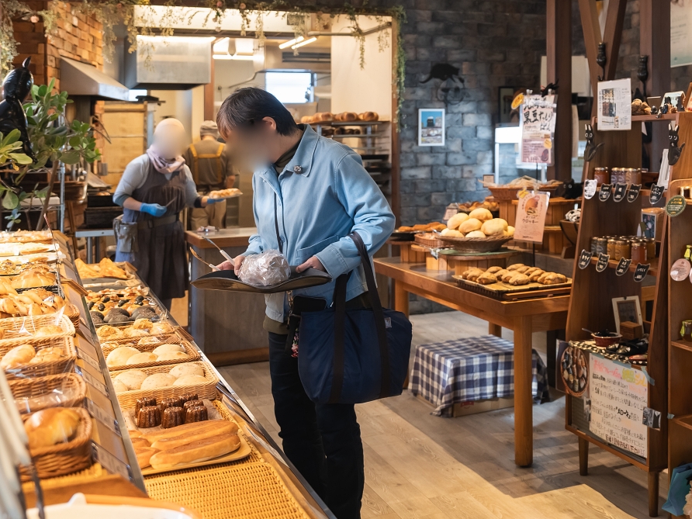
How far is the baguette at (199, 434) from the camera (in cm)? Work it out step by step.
Edge pixels: (151, 445), (236, 424)
Actual size ≈ 21.0 cm
Size in the image = √((236 - 151)² + (445 - 424)²) = 88 px
Focal length ≈ 770 px
Depth = focal length · actual size / size in the image = 770 · 21.0 / 88 = 183.8 cm
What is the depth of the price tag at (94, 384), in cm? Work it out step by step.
Edge pixels: (81, 374), (108, 394)
Actual size ≈ 6.9 cm
Size in the image = √((108 - 81)² + (394 - 374)²) = 34 px
Depth = focal length · actual size / size in the image = 770 · 6.9 / 34 = 156.3 cm
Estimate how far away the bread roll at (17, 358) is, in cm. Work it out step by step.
Edge pixels: (0, 361), (35, 350)
Actual size ≈ 7.4 cm
Size in the image = √((35 - 0)² + (361 - 350)²) = 37 px
Depth = focal length · actual size / size in the image = 770 · 7.4 / 37 = 154.0 cm
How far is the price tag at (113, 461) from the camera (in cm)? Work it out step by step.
Edge pixels: (92, 450), (131, 477)
Actual size ≈ 7.5 cm
Size in the image = √((131 - 92)² + (477 - 450)²) = 47 px
Depth = focal length · actual size / size in the image = 770 · 7.5 / 47 = 122.9 cm
